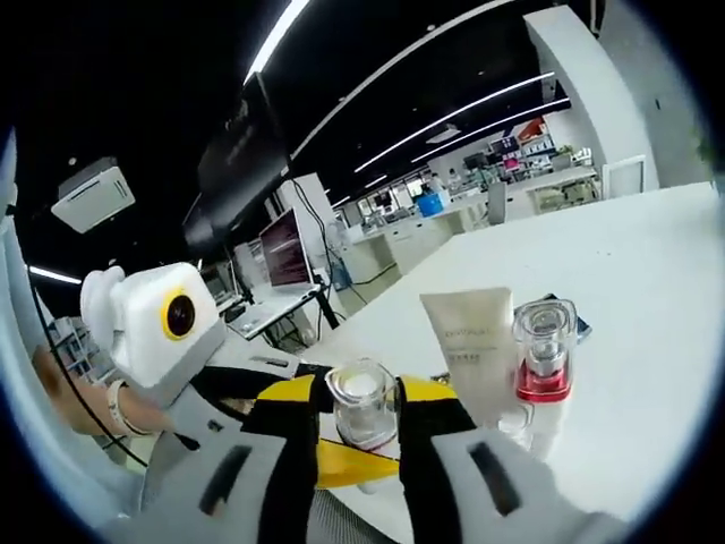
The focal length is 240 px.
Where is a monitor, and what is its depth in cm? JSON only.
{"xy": [286, 257], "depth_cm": 75.3}
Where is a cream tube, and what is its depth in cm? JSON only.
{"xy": [471, 322], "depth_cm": 12.7}
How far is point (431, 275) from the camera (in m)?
0.758
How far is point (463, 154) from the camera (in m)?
4.581
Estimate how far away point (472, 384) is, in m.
0.135
